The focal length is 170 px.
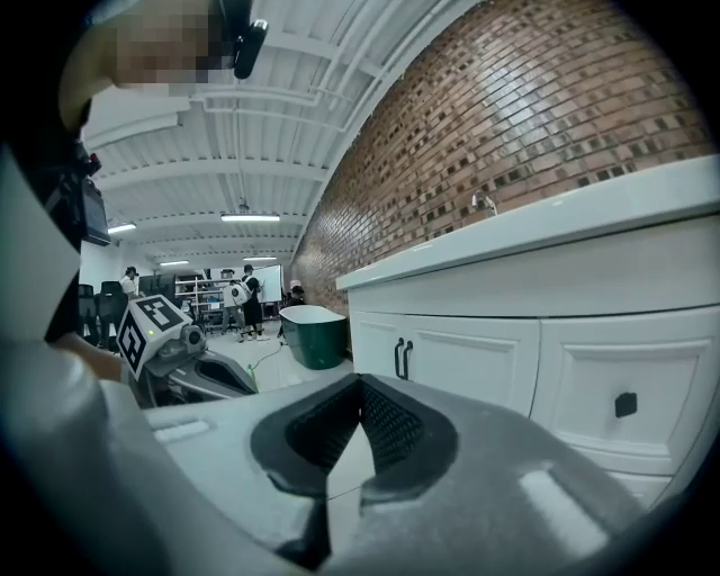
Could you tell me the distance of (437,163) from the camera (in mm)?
759

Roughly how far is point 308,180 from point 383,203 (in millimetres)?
2331

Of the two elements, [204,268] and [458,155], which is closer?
[458,155]

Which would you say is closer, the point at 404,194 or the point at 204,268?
the point at 404,194

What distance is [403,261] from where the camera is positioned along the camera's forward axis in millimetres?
355

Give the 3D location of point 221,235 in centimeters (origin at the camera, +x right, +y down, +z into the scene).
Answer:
(-399.5, -158.3, 396.8)

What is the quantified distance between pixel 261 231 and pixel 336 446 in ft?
17.391

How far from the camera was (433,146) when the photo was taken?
0.752 meters

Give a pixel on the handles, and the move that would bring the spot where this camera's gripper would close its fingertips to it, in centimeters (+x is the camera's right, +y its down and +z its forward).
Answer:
(401,358), offset (11.7, 12.8, 32.2)

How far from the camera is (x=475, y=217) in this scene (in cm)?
63.6

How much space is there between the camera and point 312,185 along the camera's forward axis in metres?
2.879

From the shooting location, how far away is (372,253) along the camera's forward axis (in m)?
1.385

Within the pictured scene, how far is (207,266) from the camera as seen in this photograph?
4.326 meters

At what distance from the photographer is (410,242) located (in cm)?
101.0

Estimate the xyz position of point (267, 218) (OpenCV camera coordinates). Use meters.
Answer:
(-1.901, -1.475, 3.085)

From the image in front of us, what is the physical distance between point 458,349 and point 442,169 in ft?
2.995

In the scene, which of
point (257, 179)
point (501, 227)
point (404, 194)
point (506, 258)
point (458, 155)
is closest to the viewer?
point (501, 227)

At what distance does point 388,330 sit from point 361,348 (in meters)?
0.212
